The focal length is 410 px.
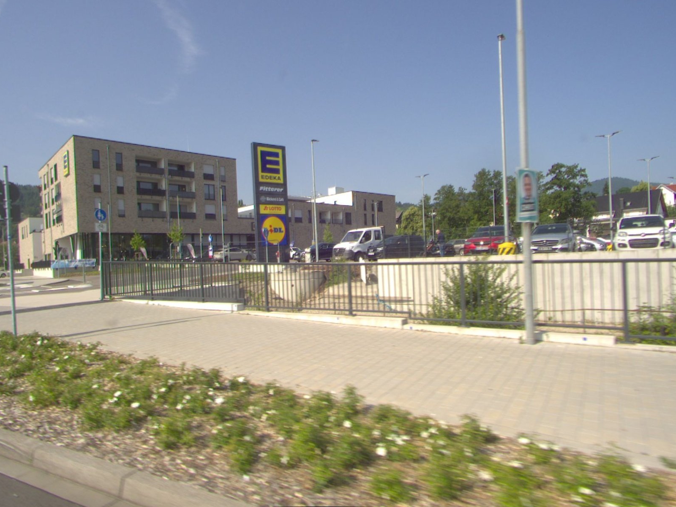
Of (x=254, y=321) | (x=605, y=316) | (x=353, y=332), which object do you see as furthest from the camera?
(x=605, y=316)

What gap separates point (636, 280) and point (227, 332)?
41.5 ft

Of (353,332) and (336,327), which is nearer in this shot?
(353,332)

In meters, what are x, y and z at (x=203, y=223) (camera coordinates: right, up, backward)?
(-21.45, 4.58, -64.95)

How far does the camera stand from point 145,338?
8.02 metres

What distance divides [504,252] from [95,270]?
1949 inches

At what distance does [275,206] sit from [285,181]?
1939 mm

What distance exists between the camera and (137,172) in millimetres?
57998

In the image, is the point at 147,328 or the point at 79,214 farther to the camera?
the point at 79,214

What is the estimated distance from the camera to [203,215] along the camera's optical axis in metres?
64.9

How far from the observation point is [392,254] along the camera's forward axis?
19.4 meters

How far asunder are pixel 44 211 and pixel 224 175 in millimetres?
32613

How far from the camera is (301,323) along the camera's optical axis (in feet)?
30.6

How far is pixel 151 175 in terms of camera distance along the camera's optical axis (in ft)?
195

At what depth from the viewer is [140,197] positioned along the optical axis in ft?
192

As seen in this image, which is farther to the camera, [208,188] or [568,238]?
[208,188]

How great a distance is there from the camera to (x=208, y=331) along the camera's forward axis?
861cm

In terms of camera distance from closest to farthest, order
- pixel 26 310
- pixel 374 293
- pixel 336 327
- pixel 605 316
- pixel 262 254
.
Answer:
1. pixel 336 327
2. pixel 26 310
3. pixel 605 316
4. pixel 374 293
5. pixel 262 254

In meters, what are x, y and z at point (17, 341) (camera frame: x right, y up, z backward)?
(-5.73, -1.51, -7.14)

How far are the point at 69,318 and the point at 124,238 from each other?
49.7m

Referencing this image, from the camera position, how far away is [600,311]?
1132 cm

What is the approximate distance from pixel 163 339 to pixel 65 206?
61878mm

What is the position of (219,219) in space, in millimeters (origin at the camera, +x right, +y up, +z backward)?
(-19407, 5264, -66966)
